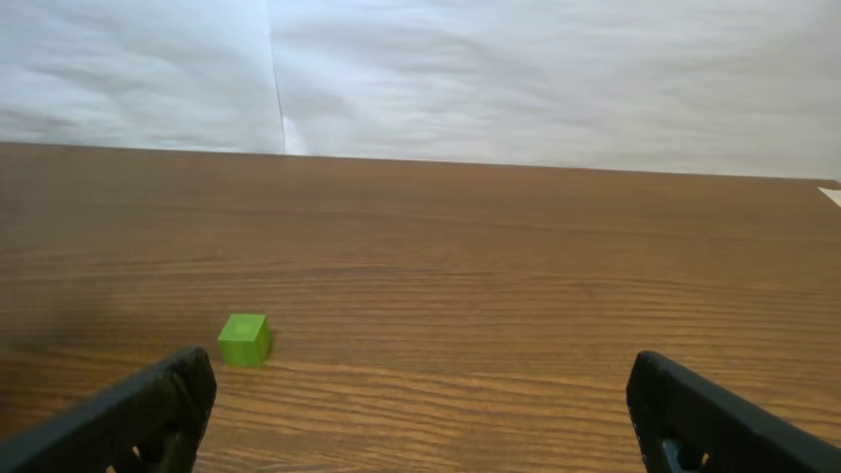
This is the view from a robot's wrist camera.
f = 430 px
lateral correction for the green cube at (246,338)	left
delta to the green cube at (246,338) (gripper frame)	left by 0.122 m, then down by 0.126 m, then forward by 0.154 m
